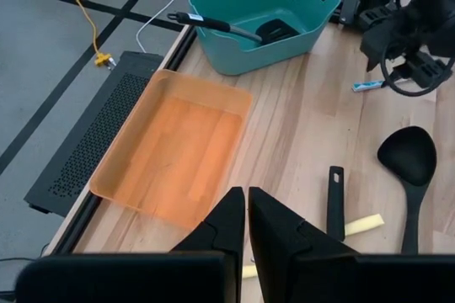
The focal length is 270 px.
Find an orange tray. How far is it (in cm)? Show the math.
Position in the image: (165, 162)
Opposite edges: (145, 212), (196, 79)
Size in pixels = √((196 − 145)² + (212 − 79)²) = 142 px
Actual size ≈ 25.7 cm
Depth = focal length × actual size ÷ size in pixels = 270 × 25.7 ÷ 142 = 48.9 cm
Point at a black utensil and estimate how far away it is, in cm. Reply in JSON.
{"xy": [407, 151], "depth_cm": 45.2}
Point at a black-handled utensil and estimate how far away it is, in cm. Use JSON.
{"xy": [274, 30], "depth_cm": 62.8}
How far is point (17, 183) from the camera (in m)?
1.38
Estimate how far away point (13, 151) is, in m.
1.46
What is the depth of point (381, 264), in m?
0.04
